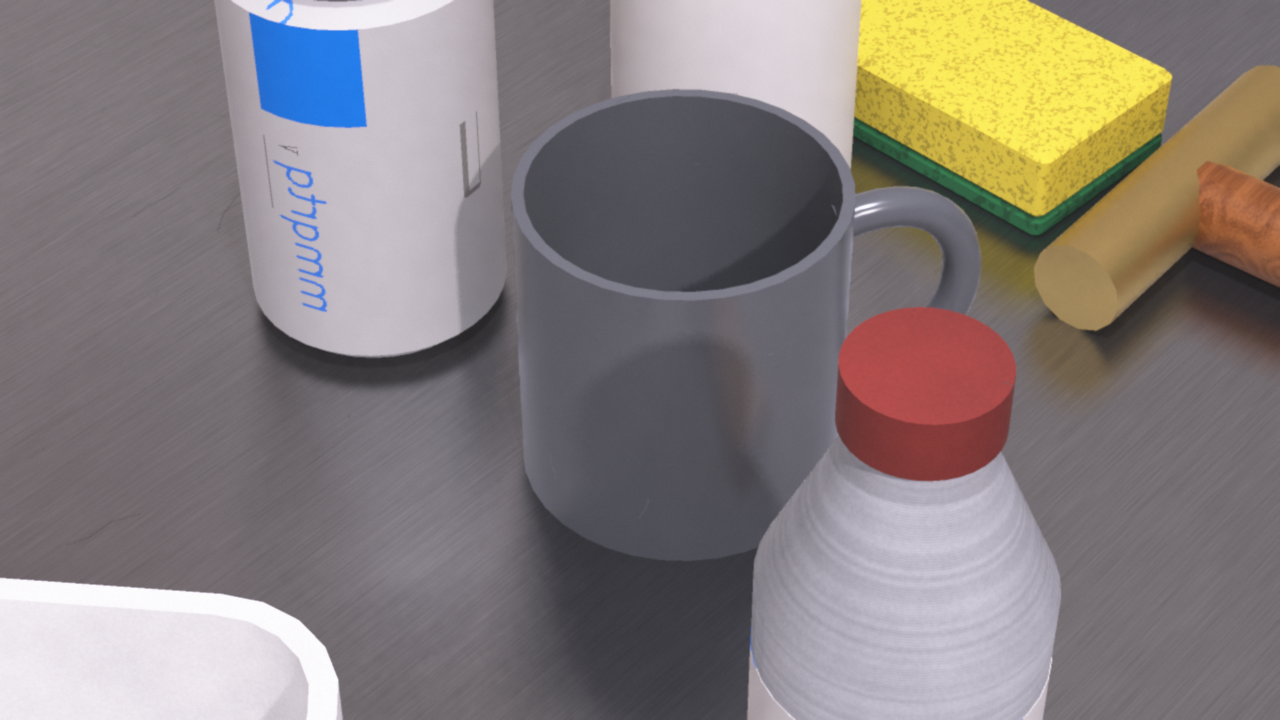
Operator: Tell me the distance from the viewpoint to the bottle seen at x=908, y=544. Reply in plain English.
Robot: That's 17.1 inches.
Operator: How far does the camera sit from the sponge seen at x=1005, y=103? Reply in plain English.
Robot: Maybe 28.7 inches.
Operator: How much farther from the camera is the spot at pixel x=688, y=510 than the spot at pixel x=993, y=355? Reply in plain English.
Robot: That's about 7.5 inches.
